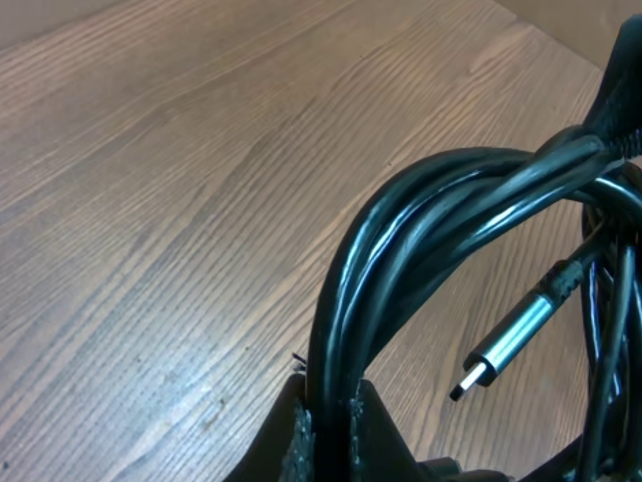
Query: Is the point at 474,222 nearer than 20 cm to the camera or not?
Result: yes
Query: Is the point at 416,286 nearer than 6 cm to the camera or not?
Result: no
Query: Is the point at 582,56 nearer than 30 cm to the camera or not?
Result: no
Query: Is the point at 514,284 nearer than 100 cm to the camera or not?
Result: yes
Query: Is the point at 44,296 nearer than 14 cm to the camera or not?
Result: no
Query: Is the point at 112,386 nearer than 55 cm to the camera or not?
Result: yes
